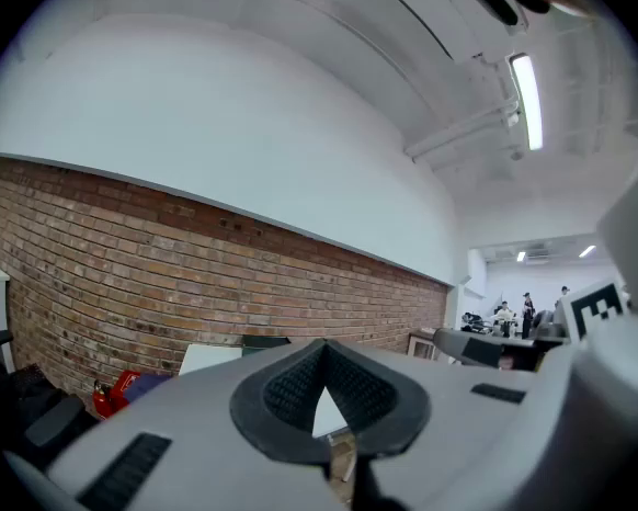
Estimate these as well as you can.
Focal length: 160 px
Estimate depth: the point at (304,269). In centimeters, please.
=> 102 cm
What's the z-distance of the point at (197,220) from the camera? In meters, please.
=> 0.73 m
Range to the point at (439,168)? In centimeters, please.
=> 221 cm
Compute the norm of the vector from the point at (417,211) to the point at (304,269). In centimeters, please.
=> 147 cm
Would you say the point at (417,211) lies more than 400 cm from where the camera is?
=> Nope
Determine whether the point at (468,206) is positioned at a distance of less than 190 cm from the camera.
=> Nope
